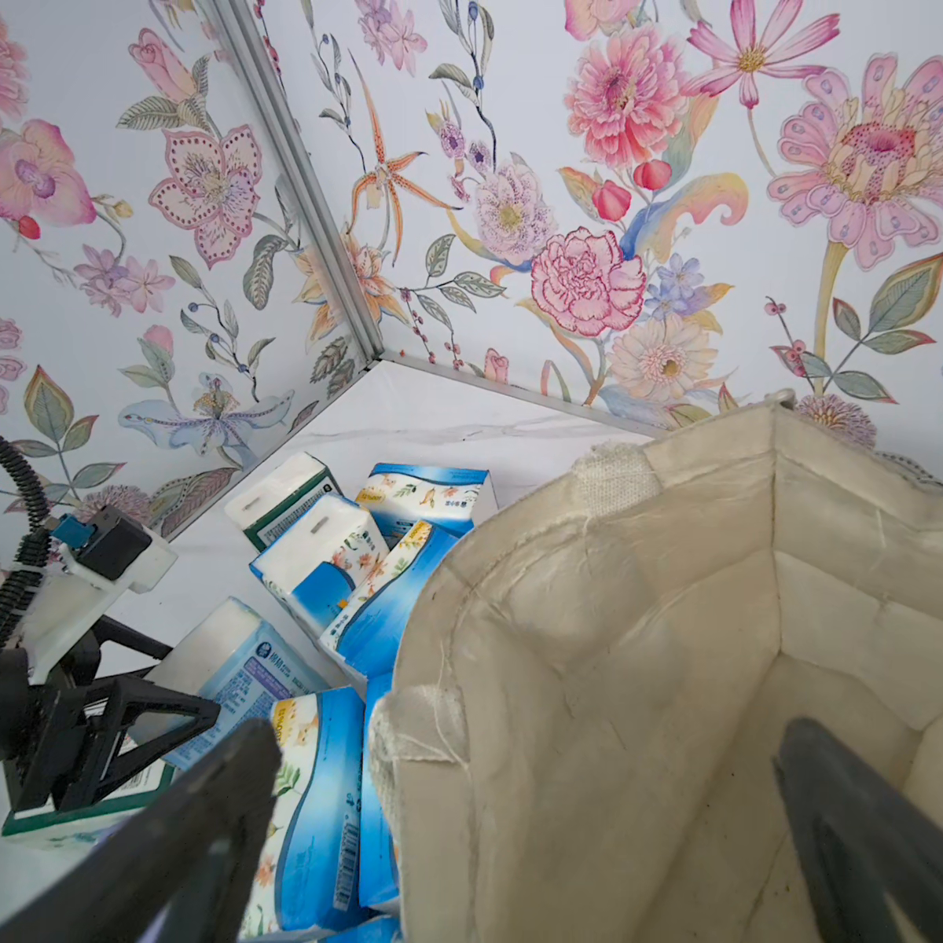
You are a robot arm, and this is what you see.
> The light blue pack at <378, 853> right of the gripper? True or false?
false
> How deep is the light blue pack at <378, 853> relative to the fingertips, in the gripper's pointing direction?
Approximately 0.125 meters.
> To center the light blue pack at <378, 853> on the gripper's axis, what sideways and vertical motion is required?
0.093 meters to the left; 0.264 meters down.
